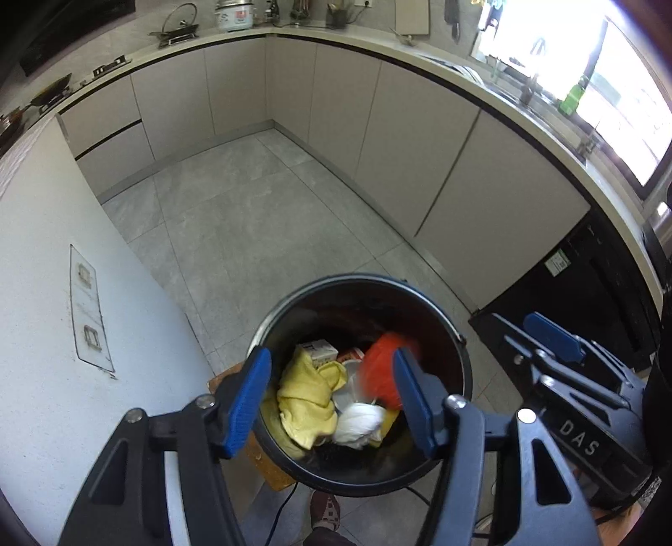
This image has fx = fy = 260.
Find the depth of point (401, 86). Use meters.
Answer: Around 0.670 m.
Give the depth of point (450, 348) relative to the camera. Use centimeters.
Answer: Around 25.5 cm.
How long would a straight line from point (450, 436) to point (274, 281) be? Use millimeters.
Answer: Around 985 mm.
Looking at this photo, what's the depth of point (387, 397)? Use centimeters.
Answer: Around 29.9 cm.
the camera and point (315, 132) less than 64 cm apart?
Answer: No.
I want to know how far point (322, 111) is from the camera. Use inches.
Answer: Around 42.9 in.
